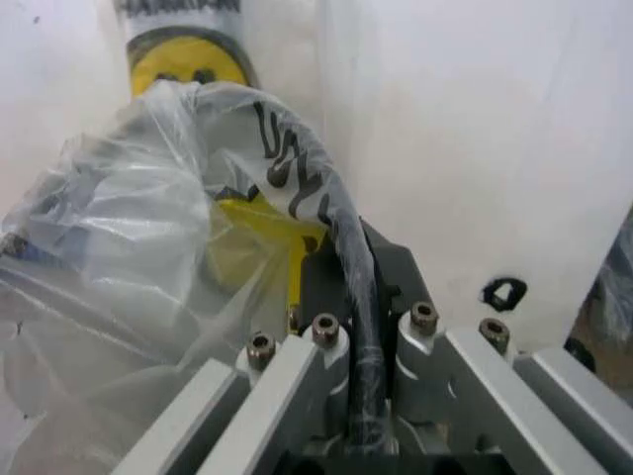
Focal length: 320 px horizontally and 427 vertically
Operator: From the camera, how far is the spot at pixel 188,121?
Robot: ~14.9 cm
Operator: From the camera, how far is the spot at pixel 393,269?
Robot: ~10.8 cm
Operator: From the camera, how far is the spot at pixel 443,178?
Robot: ~39.7 cm
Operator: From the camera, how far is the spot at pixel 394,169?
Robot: ~40.5 cm
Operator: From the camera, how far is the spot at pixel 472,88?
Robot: ~34.3 cm
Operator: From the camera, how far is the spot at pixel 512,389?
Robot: ~6.5 cm
